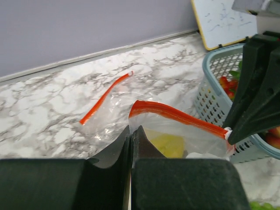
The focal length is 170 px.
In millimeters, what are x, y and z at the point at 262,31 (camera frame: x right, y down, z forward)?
(136, -86, 192)

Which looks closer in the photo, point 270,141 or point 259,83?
point 259,83

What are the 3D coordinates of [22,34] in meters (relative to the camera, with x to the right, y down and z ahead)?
(-0.350, -0.215, 0.501)

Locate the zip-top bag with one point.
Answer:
(197,138)

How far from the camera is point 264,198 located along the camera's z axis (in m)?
0.431

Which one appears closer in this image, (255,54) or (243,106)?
(255,54)

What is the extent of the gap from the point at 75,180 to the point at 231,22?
860 millimetres

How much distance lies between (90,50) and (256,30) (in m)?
0.714

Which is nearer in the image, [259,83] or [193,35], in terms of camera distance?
[259,83]

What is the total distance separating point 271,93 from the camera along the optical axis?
18.2cm

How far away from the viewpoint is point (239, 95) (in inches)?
8.42

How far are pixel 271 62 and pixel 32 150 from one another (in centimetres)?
53.4

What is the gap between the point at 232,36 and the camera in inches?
27.78

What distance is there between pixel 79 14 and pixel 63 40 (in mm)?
103

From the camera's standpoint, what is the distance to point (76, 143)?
1.549ft

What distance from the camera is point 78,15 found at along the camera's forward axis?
0.527 m

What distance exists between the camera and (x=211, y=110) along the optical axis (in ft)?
1.446

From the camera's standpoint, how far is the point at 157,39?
72.2 centimetres
